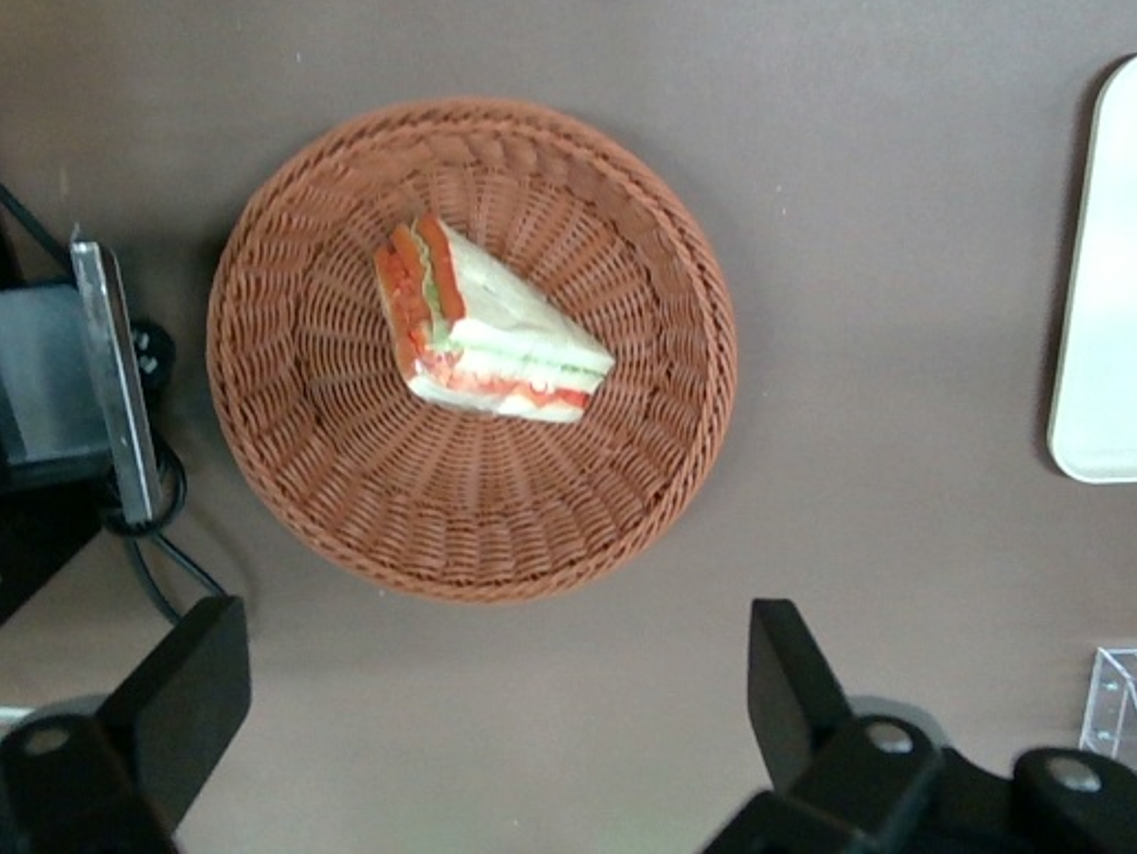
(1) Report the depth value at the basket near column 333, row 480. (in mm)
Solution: The camera is 522 millimeters from the basket near column 333, row 480.
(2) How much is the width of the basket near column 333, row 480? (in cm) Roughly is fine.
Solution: My estimate is 29 centimeters.
